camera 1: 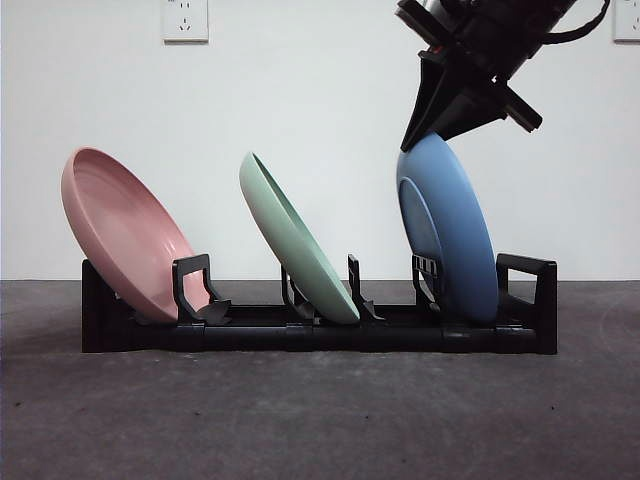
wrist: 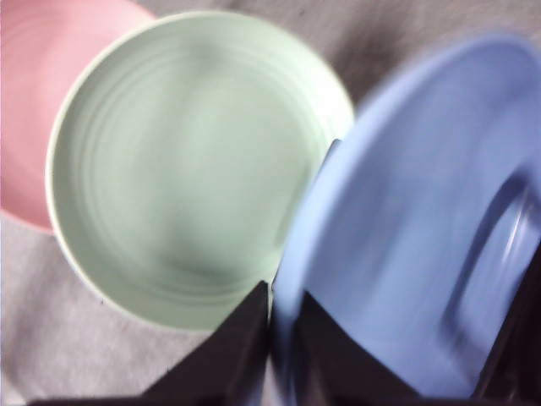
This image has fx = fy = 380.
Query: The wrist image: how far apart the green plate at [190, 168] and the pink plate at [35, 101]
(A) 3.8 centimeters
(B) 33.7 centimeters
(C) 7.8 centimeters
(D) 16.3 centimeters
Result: (D) 16.3 centimeters
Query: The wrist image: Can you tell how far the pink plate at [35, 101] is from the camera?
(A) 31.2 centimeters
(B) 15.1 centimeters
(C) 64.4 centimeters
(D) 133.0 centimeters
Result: (A) 31.2 centimeters
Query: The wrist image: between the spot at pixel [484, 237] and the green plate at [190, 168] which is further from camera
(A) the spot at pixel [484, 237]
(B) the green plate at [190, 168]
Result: (B) the green plate at [190, 168]
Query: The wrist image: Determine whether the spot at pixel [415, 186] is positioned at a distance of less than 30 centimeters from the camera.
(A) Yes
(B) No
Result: (A) Yes
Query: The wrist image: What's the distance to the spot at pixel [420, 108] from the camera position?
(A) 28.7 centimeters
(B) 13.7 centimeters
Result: (B) 13.7 centimeters
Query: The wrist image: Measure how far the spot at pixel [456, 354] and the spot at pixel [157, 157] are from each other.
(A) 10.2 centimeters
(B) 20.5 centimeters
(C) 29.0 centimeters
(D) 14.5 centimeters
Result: (B) 20.5 centimeters
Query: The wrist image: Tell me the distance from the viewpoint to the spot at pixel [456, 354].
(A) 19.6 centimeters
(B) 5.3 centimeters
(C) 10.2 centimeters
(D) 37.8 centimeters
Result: (A) 19.6 centimeters
